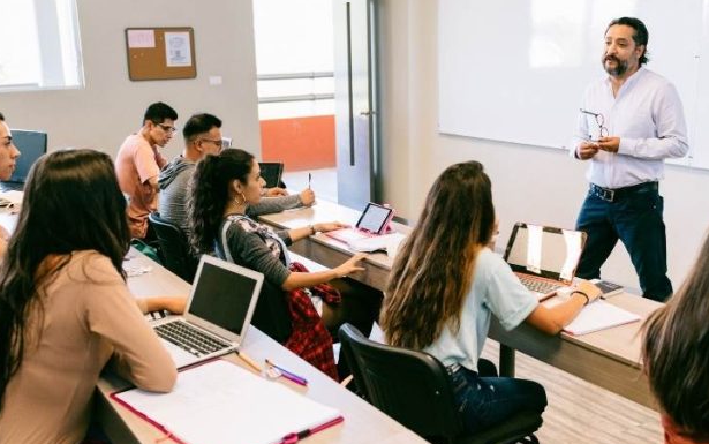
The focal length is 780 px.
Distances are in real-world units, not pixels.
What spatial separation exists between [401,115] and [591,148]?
3433 millimetres

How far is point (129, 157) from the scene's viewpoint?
4160mm

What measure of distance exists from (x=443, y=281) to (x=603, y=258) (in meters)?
1.79

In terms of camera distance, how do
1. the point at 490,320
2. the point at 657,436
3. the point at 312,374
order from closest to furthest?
1. the point at 312,374
2. the point at 490,320
3. the point at 657,436

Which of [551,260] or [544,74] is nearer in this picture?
[551,260]

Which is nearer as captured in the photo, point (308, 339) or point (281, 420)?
point (281, 420)

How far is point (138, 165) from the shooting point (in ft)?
13.5

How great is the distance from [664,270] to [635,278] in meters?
1.40

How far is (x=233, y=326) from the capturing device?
208cm

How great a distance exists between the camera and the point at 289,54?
31.9 feet

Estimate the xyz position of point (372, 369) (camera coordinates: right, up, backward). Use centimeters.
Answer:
(5, -38, -203)

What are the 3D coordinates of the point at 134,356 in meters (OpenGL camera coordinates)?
(-0.47, -0.29, -1.66)

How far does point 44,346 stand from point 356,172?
18.6 ft

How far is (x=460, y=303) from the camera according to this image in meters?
2.08

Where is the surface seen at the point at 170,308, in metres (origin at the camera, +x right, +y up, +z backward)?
(-0.54, -0.25, -2.30)

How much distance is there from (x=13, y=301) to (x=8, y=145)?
3.59ft

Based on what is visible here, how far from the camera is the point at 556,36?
198 inches

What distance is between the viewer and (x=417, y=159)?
6.62 meters

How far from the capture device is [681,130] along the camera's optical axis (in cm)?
347

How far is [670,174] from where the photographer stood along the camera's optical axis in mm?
4438

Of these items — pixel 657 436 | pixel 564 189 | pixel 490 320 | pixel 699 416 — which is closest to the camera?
pixel 699 416

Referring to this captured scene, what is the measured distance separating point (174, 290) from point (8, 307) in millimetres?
1044

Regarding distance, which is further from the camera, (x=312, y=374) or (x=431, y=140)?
(x=431, y=140)
